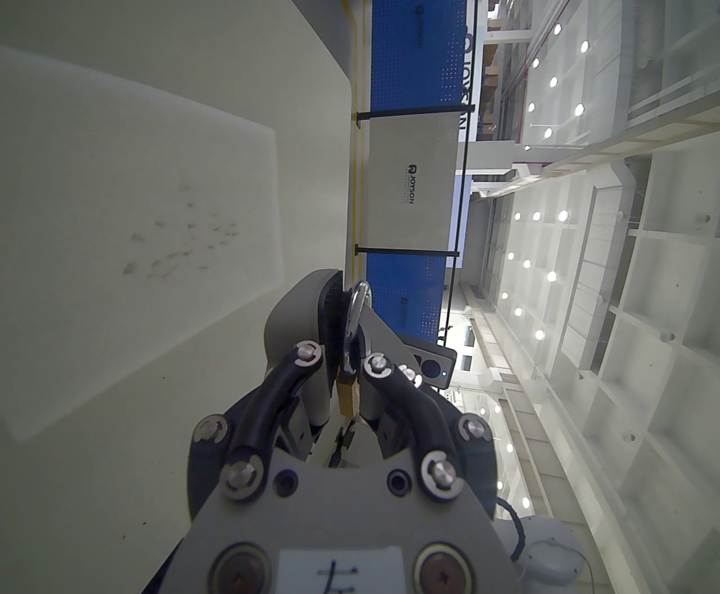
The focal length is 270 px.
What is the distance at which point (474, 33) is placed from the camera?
2.204 meters

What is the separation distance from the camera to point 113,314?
17.6cm

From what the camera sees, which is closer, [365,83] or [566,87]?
[365,83]

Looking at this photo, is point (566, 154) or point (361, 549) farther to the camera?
point (566, 154)

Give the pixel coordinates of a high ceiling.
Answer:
[647, 186]

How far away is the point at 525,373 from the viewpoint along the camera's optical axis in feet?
20.110

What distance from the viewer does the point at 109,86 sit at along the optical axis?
0.490 ft

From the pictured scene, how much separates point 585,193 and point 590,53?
2230mm

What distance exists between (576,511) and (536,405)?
6.485 feet

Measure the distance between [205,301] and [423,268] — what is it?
2.896m

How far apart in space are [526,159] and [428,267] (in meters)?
3.638

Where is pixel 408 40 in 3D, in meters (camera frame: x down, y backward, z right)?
(-2.317, -2.297, 0.527)

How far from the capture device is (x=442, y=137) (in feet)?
8.118

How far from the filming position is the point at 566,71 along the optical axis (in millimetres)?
4351

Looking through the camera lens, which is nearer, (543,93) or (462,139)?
(462,139)

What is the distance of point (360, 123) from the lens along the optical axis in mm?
2621

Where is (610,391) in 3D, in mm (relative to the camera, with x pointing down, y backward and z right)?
(1529, -4074, 4218)

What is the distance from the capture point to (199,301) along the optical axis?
250 millimetres
